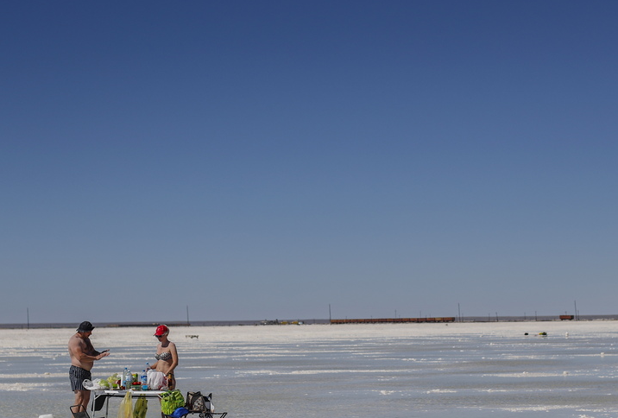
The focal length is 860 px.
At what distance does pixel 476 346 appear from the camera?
6032 cm

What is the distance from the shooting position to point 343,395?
937 inches

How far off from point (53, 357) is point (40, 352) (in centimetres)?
937

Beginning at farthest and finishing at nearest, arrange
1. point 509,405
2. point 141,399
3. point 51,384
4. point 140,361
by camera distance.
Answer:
point 140,361 → point 51,384 → point 509,405 → point 141,399

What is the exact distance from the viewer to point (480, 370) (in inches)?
1311

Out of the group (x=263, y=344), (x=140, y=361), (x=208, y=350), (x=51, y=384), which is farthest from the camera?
(x=263, y=344)

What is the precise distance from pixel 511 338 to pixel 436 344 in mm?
14575

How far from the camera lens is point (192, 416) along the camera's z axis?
19.3 meters

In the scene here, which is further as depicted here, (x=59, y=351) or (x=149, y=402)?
(x=59, y=351)

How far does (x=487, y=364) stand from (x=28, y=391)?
19.9m

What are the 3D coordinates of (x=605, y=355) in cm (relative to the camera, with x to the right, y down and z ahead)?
(1518, 750, 4377)

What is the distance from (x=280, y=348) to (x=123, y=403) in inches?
1883

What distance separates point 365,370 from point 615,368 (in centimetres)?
981

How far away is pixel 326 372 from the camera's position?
111ft

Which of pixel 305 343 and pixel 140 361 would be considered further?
pixel 305 343

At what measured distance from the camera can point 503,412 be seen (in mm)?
18929

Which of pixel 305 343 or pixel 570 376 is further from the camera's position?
pixel 305 343

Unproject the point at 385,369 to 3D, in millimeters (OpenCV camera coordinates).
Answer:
(3161, 6628, 35428)

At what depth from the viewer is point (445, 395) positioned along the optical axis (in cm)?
2289

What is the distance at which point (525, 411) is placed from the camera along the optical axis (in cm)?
1906

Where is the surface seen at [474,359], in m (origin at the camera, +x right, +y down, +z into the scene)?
(8.11, 7.40, 41.99)

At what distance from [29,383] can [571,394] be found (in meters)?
18.2

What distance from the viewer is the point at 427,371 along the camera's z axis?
33.0 metres
